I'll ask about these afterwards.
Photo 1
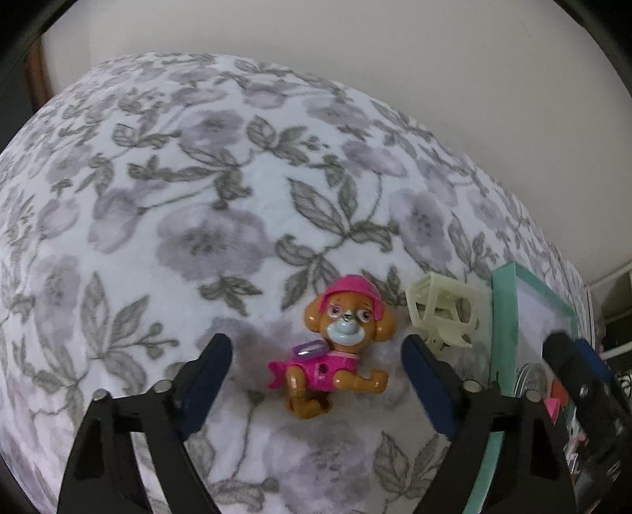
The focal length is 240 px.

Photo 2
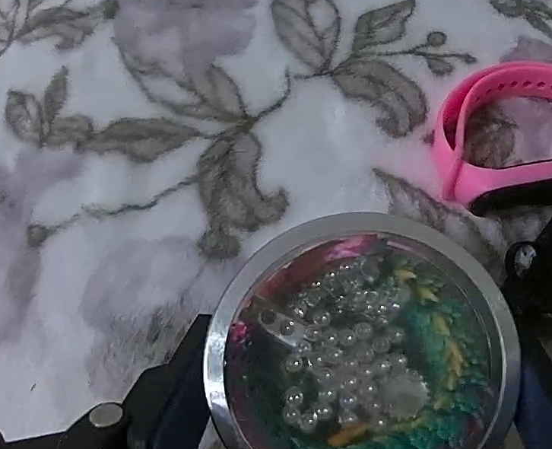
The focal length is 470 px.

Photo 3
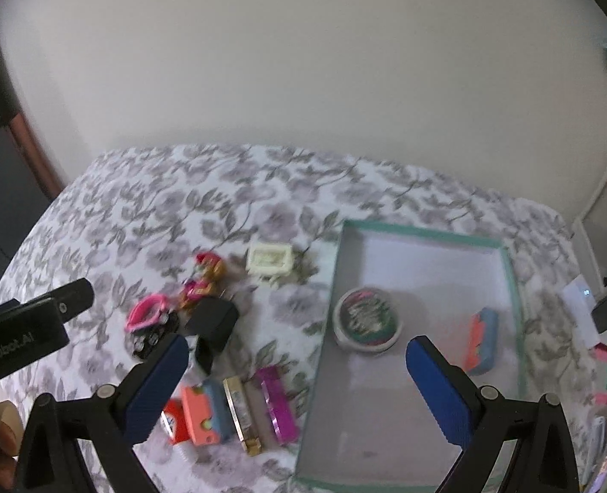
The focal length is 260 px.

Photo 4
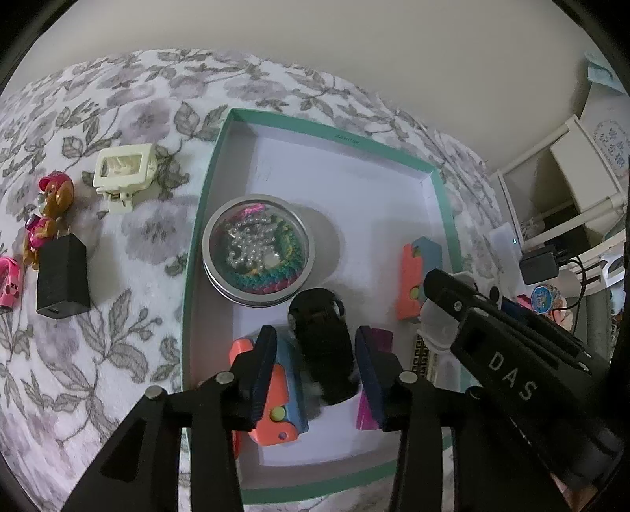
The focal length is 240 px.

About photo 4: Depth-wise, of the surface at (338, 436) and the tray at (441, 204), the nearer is the surface at (338, 436).
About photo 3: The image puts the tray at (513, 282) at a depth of 9.7 inches.
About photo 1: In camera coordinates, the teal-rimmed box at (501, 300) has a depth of 6.8 inches.
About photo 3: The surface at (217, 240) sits 14.0 inches from the camera.
